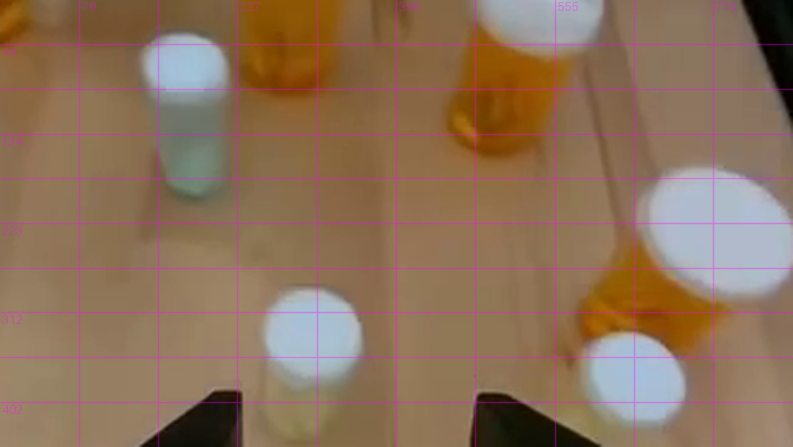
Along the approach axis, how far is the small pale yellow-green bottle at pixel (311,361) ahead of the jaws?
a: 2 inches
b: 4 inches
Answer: b
